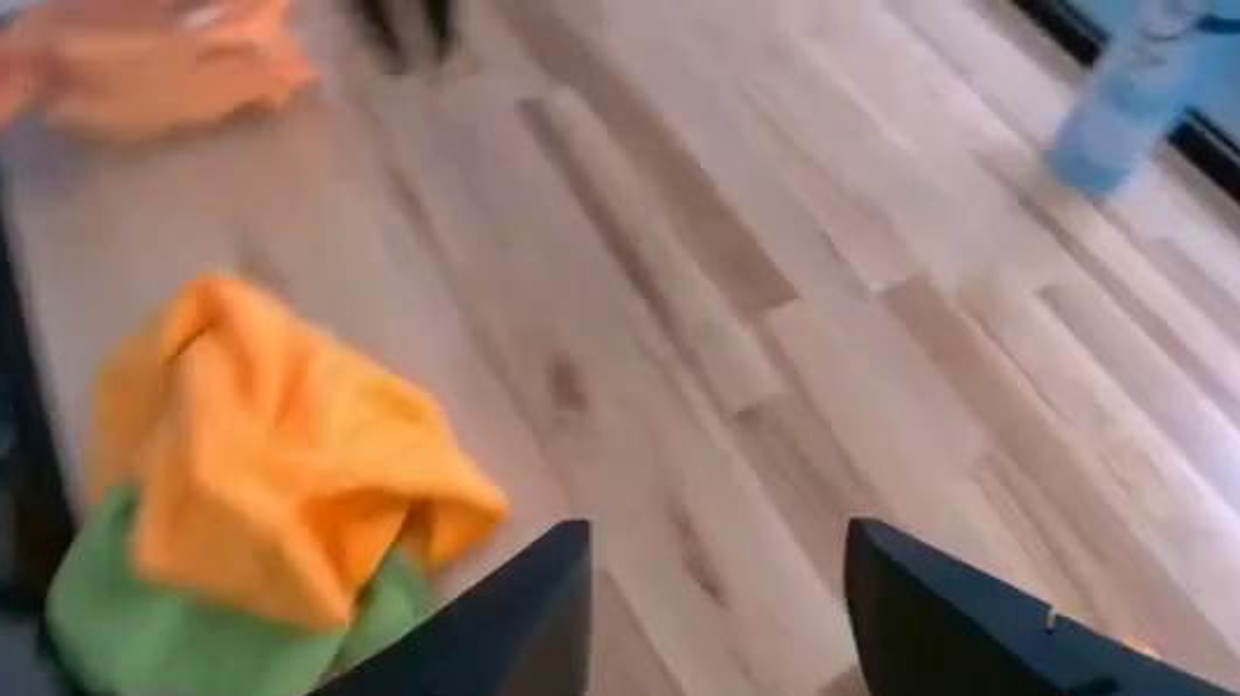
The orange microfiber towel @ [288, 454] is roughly 16.2 cm across.
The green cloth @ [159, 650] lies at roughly 30.8 cm from the camera.
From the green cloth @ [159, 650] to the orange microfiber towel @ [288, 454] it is 9.6 cm.
